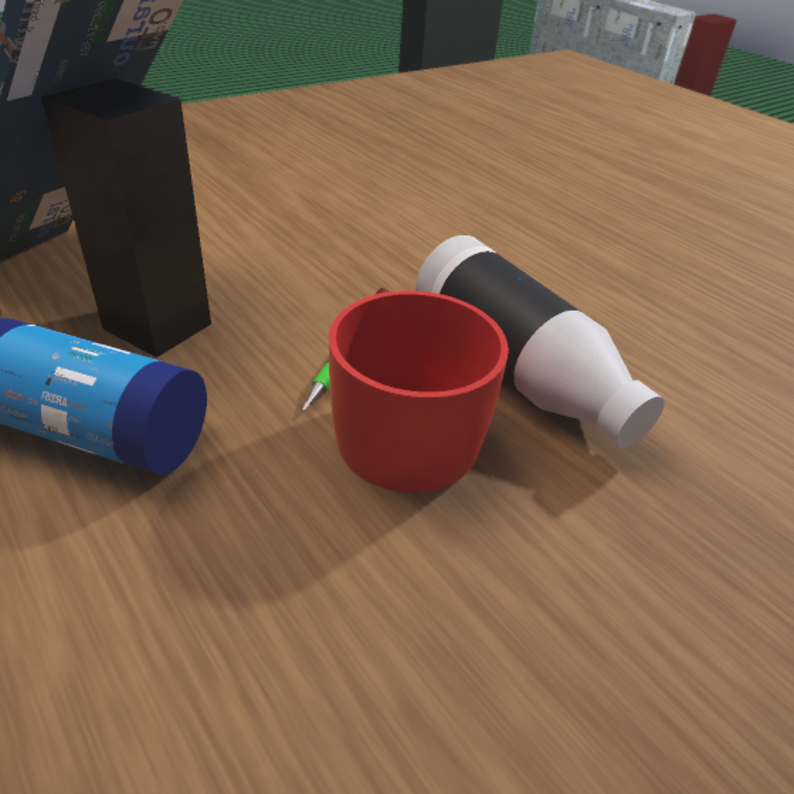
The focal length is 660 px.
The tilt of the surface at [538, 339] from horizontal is 46°.
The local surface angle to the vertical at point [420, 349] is 3°.
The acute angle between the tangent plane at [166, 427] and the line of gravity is 0°.
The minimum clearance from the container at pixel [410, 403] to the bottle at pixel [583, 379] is 0.8 inches.
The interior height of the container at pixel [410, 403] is 2.3 inches.
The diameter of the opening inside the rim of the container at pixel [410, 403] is 2.8 inches.
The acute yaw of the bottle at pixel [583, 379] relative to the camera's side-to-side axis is 57°.
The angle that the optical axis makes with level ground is 41°.
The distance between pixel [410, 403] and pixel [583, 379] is 3.9 inches.
